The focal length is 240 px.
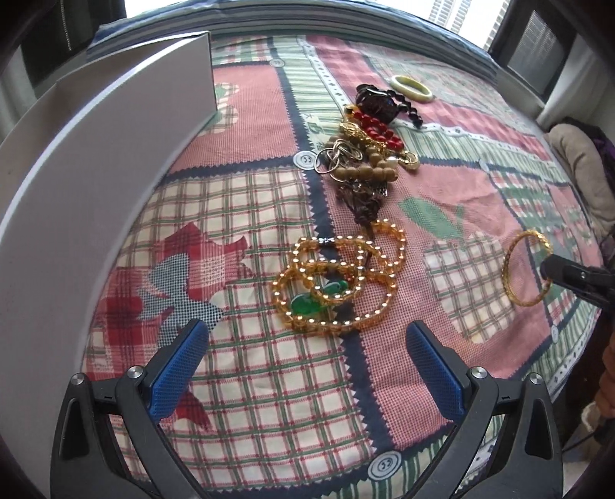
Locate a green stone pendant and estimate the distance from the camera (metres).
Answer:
[306, 305], 0.142 metres

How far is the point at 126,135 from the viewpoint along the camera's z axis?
0.110m

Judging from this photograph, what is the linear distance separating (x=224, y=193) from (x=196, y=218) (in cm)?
2.9

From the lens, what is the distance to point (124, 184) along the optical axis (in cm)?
12.7

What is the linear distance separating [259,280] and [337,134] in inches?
6.21

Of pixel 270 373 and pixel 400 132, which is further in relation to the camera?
pixel 400 132

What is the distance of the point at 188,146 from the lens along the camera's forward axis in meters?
0.189

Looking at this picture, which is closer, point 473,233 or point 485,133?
point 473,233

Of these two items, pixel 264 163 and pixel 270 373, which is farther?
pixel 264 163

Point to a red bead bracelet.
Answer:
(379, 131)

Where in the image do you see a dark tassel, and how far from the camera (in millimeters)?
[363, 200], 179 millimeters

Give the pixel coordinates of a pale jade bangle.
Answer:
[412,88]

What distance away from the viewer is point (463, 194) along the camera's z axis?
0.205 m

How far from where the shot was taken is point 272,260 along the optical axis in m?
0.152

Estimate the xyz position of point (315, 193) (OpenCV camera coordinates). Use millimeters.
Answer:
(8, -47, 179)

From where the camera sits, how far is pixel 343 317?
0.142 m

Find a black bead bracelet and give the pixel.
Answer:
[384, 101]

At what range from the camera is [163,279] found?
137 millimetres

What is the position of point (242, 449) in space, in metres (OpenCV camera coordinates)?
(-0.036, 0.111, 0.097)

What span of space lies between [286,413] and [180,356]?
0.234 feet

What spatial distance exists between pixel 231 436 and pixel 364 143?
253 mm

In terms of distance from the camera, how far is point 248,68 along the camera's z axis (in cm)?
26.9

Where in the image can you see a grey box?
[96,161]
